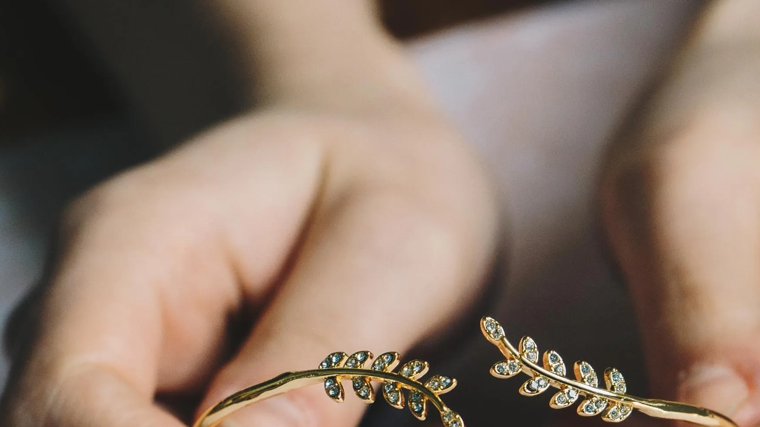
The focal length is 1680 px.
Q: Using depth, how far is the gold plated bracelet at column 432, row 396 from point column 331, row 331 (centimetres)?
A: 2
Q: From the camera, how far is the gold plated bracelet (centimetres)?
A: 21
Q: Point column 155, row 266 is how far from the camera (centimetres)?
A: 23
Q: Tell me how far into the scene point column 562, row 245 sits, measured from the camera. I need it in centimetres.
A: 30
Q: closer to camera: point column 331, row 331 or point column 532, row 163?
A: point column 331, row 331
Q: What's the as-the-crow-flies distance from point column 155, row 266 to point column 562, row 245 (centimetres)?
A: 9
